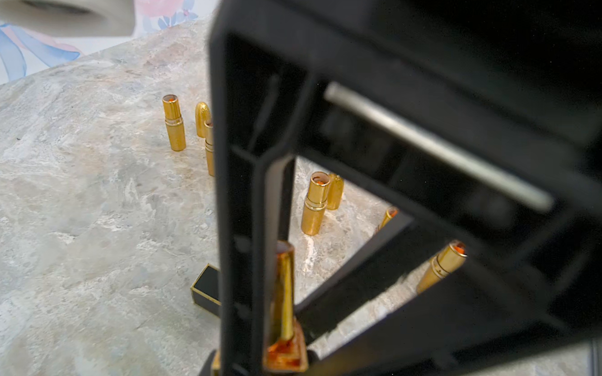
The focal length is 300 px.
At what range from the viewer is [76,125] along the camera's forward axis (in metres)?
0.356

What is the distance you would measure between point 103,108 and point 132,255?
24.8cm

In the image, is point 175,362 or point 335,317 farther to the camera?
point 175,362

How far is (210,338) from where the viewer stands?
0.211 metres

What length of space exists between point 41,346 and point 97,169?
0.178 metres

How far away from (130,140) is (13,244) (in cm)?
15.6

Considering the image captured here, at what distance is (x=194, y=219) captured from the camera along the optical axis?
0.282 metres

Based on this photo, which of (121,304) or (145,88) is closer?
(121,304)

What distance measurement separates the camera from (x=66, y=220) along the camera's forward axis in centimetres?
26.0

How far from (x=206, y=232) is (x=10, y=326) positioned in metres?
0.155

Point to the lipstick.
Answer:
[284, 289]

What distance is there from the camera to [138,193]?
0.295m

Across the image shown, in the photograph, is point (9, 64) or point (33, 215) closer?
point (33, 215)

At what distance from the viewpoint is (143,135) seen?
359 mm

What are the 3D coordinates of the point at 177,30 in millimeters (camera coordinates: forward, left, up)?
(594, 253, 301)

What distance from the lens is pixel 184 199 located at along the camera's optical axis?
0.298 m

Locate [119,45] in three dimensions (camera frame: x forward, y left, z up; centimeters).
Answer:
(52.4, 33.7, 24.7)

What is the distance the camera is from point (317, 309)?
94 mm
